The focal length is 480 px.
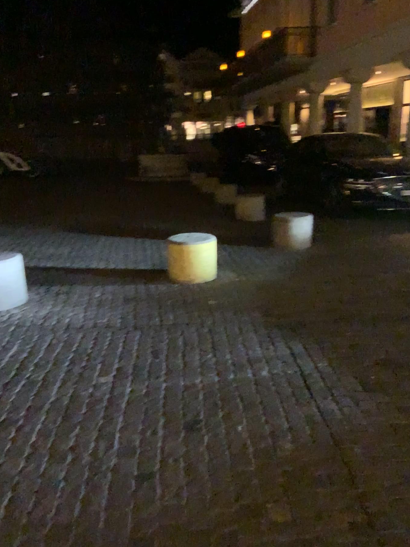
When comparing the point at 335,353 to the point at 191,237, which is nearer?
the point at 335,353

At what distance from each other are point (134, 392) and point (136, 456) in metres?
0.58

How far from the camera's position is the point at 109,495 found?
77.8 inches

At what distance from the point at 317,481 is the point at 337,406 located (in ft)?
1.99

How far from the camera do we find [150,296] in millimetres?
4456

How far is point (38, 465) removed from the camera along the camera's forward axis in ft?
7.08

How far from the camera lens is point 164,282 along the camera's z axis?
482 cm

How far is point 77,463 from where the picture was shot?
2.17m

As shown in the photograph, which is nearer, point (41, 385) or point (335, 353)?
point (41, 385)

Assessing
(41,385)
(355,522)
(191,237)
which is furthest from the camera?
(191,237)

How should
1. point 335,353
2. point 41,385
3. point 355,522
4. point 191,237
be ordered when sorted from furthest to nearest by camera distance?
point 191,237
point 335,353
point 41,385
point 355,522

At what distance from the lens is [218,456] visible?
221 cm

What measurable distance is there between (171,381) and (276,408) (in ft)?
2.18

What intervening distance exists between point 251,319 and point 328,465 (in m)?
1.82

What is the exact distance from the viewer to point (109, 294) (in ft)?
14.8

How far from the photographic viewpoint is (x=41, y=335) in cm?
360

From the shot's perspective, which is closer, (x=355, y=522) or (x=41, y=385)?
(x=355, y=522)

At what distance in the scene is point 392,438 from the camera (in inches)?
90.8

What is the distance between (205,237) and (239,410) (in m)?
2.65

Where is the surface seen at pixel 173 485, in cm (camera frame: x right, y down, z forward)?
(-13, 88, 203)

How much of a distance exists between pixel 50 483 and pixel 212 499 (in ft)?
2.25

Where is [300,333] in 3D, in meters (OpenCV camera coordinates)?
(0.71, 0.44, 3.58)

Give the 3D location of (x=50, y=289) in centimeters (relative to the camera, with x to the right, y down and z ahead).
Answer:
(-149, 16, 467)
